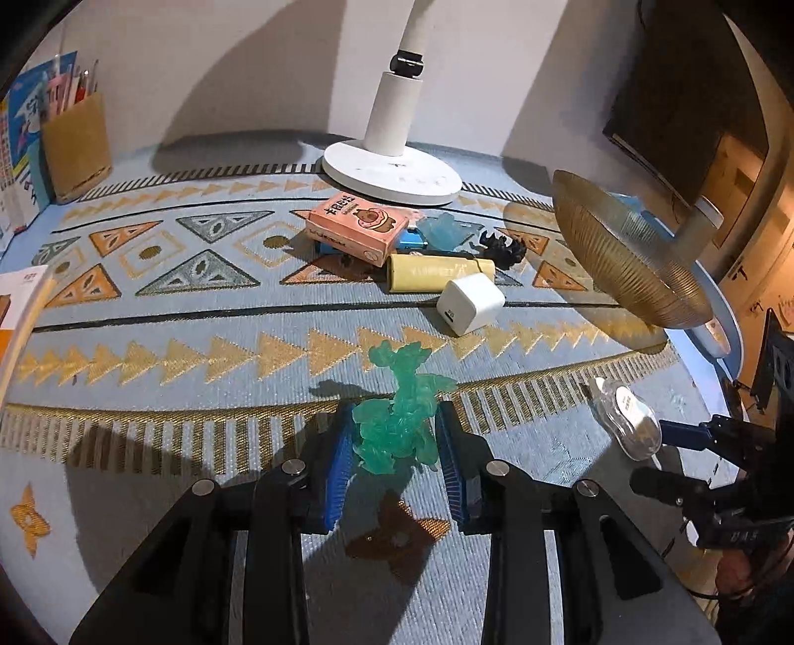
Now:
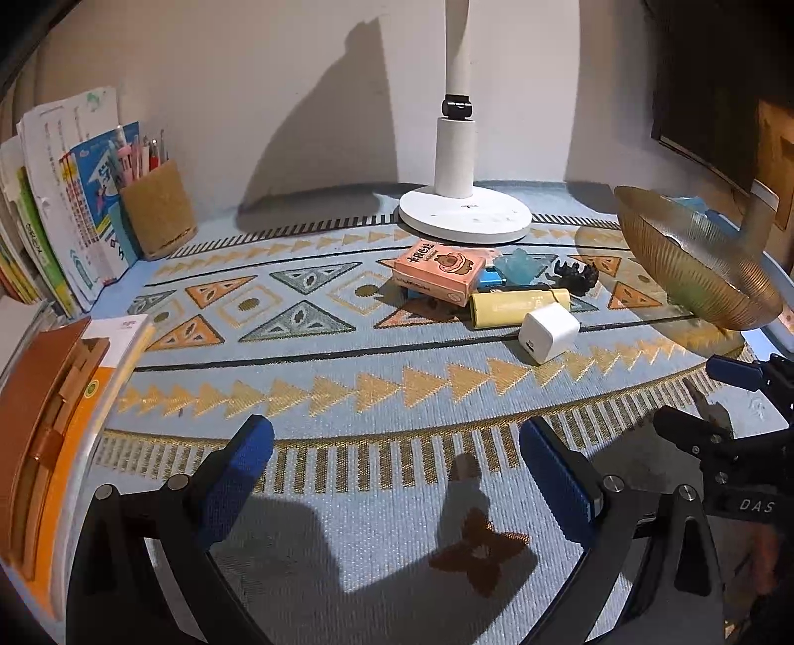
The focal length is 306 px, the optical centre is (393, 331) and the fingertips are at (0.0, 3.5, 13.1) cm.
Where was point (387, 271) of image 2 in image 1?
[300, 223]
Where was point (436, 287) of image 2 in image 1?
[353, 243]
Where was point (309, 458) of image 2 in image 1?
[206, 433]
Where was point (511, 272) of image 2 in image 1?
[434, 236]
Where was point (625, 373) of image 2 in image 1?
[547, 354]
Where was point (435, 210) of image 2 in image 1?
[361, 164]
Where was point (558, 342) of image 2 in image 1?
[481, 314]
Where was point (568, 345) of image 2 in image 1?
[490, 318]
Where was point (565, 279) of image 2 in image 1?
[491, 250]
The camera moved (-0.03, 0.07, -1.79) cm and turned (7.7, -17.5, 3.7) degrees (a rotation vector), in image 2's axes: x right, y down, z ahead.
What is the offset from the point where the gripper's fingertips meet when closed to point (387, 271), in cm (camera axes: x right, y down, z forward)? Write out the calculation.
Same point in image 1: (300, 223)
Lens distortion: small
Without the rotation = (300, 223) rotated by (-7.7, 17.5, -3.7) degrees = (393, 274)
Disparity in x = 393 − 387 = 6 px, too small to triangulate
Estimated depth ≈ 25.8 cm
Right of the camera = (x − centre x) × depth / focal length = (387 − 393) × 25.8 / 306 = -0.5 cm
Down from the camera = (y − centre y) × depth / focal length = (271 − 331) × 25.8 / 306 = -5.1 cm
Offset = (right, down, depth) − fingertips = (-0.5, -5.1, 25.8) − (0.0, 3.5, 13.1) = (-0.5, -8.6, 12.7) cm
Would the fingertips close on that exact spot? no
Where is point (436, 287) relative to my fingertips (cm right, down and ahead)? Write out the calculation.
Same point in image 1: (353, 243)
Lens distortion: small
Without the rotation = (353, 243) rotated by (-7.7, 17.5, -3.7) degrees = (443, 286)
Disparity in x = 443 − 436 = 7 px, too small to triangulate
Estimated depth ≈ 19.8 cm
Right of the camera = (x − centre x) × depth / focal length = (436 − 393) × 19.8 / 306 = 2.8 cm
Down from the camera = (y − centre y) × depth / focal length = (287 − 331) × 19.8 / 306 = -2.8 cm
Offset = (right, down, depth) − fingertips = (2.8, -2.8, 19.8) − (0.0, 3.5, 13.1) = (2.8, -6.3, 6.7) cm
Would the fingertips close on that exact spot? no
